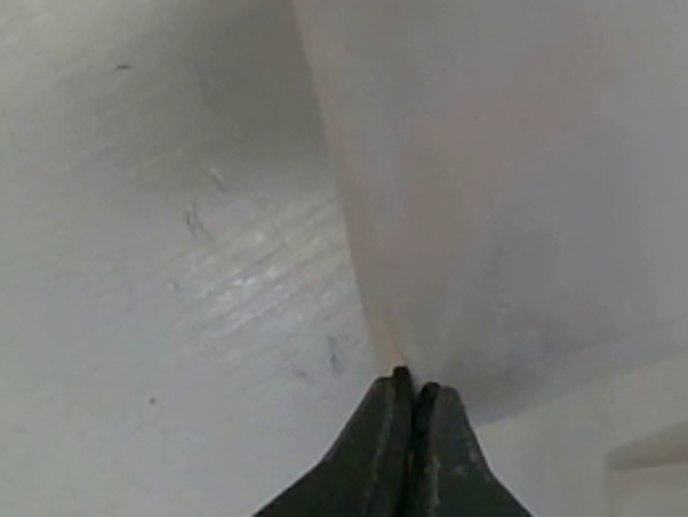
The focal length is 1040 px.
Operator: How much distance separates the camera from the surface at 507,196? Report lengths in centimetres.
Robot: It's 19.6 centimetres away.
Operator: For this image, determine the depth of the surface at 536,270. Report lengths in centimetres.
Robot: It's roughly 20.1 centimetres from the lens.
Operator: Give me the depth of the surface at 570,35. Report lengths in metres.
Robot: That's 0.186 metres.
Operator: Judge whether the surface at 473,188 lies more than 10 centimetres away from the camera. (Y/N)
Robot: Y
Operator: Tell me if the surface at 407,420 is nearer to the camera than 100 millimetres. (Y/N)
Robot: N
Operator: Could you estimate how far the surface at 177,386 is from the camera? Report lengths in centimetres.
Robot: Somewhere near 21.3 centimetres.
